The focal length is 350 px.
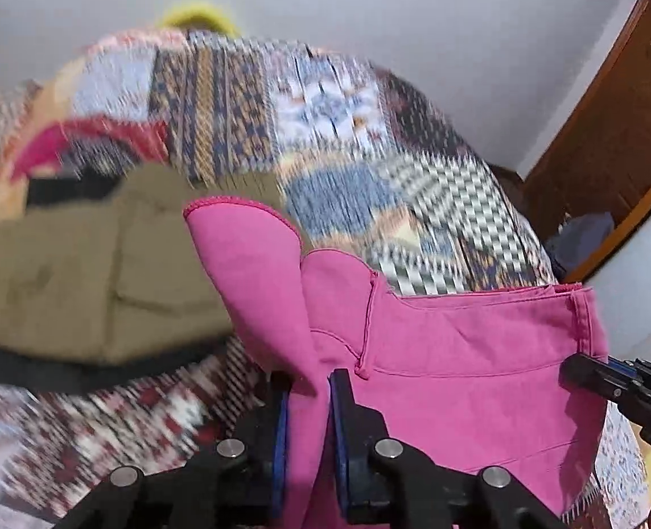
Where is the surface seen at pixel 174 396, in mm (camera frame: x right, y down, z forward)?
(-96, 83, 197)

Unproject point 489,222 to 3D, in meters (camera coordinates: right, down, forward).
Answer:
(0.248, -0.068, 0.488)

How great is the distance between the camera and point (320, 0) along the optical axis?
41.67 inches

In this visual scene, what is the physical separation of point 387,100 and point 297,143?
0.204m

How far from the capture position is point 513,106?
170.3 cm

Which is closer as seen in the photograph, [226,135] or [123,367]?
[123,367]

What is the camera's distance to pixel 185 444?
0.177m

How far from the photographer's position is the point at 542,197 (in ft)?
6.419

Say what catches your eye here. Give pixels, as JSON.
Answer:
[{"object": "pants", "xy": [452, 359]}]

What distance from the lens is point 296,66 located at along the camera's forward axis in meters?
0.573

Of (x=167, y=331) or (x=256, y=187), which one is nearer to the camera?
(x=167, y=331)

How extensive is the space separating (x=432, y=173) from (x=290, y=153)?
0.222 metres

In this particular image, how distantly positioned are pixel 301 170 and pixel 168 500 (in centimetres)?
39.9

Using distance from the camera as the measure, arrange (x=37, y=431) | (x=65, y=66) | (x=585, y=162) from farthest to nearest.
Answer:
(x=585, y=162)
(x=65, y=66)
(x=37, y=431)

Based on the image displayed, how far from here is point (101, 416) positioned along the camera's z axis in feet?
0.669

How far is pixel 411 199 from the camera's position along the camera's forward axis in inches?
13.99

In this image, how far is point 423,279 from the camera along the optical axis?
0.292 m
